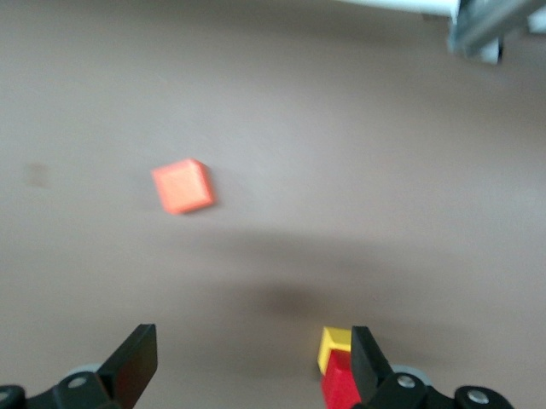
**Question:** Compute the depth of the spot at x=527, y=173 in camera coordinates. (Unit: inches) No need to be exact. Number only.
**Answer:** 17

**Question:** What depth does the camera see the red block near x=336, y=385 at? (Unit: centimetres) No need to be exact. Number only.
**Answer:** 34

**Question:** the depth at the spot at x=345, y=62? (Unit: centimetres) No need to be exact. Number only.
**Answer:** 41

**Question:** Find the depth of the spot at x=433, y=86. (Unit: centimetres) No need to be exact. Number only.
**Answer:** 42

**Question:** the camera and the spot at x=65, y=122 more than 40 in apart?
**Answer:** no

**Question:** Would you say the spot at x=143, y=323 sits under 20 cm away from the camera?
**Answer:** no

